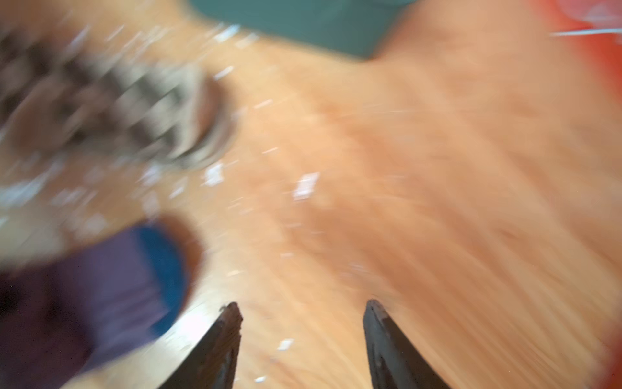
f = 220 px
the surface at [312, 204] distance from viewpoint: 8.8 inches
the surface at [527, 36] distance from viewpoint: 11.9 inches
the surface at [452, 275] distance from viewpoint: 9.3 inches
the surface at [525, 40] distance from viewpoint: 11.8 inches
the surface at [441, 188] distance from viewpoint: 9.8 inches
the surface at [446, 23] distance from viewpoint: 11.1 inches
